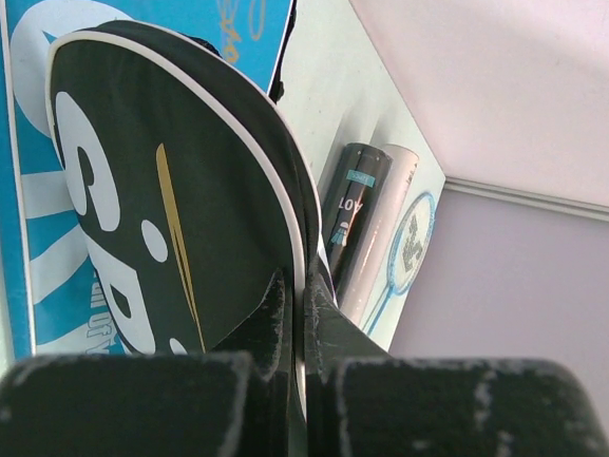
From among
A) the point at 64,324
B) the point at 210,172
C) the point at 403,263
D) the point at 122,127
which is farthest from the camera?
the point at 403,263

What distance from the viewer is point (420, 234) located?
0.939 m

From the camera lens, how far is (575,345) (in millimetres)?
863

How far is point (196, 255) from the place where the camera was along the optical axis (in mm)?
168

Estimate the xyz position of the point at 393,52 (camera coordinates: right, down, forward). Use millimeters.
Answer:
(125, -249, 580)

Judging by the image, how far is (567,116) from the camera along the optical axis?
0.588m

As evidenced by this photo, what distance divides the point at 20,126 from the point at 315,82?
1.048 ft

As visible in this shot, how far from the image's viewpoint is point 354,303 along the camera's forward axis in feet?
1.936

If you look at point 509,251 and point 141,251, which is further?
point 509,251

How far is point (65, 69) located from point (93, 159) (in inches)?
1.72

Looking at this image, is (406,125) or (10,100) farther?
(406,125)

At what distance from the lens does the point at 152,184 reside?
0.573 feet

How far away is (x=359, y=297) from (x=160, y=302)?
0.418 m

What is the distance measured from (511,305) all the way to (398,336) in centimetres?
27.4

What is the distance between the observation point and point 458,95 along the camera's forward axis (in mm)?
633

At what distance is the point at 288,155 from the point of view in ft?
0.425

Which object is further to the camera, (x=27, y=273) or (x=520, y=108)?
(x=520, y=108)

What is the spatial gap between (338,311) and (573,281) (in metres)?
0.984

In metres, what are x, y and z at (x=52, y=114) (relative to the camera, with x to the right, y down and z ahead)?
(-0.139, -0.063, 0.227)

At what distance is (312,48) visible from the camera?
18.09 inches

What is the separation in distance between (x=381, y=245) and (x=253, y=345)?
0.541m

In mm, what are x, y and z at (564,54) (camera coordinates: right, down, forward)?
(298, -200, 469)

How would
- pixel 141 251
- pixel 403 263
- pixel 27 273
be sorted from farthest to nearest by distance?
pixel 403 263 > pixel 27 273 > pixel 141 251
